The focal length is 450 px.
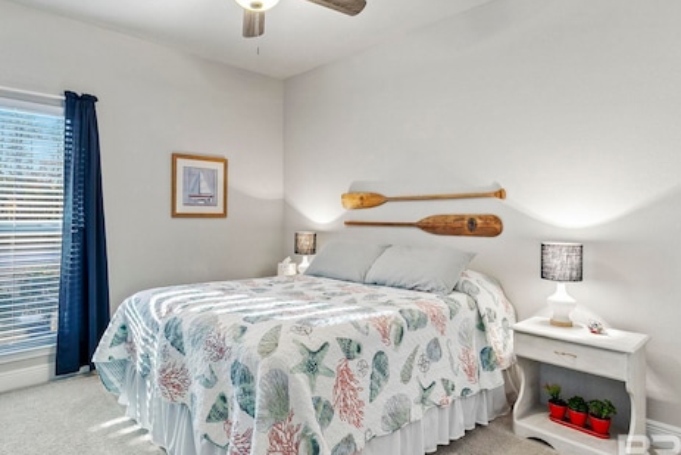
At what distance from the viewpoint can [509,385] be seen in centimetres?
310

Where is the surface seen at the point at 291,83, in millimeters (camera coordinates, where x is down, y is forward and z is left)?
(-1545, 4751, 535)

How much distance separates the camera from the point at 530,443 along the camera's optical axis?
259cm

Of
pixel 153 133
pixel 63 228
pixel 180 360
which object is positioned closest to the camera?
pixel 180 360

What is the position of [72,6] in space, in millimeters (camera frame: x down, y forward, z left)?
(-1582, 3005, 1920)

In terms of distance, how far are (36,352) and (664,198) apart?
413cm

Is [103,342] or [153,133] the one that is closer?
[103,342]

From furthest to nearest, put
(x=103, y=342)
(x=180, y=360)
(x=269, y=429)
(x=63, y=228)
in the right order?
(x=63, y=228) > (x=103, y=342) > (x=180, y=360) > (x=269, y=429)

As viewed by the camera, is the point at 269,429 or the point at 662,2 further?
the point at 662,2

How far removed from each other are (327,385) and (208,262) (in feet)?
8.72

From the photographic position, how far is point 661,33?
2615mm

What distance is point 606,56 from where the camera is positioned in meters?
2.79

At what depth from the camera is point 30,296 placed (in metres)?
3.07

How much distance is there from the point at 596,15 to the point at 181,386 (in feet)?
10.2

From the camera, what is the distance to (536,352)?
8.56ft

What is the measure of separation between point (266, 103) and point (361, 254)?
2118mm

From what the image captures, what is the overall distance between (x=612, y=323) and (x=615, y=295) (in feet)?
0.53

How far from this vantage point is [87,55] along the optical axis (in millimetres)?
3304

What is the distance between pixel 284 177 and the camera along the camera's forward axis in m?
4.84

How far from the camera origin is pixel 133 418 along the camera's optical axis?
103 inches

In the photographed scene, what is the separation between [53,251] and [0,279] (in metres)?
0.38

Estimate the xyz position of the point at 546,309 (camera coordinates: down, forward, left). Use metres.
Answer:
(0.52, 3.03, -1.29)

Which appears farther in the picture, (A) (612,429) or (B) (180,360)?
(A) (612,429)
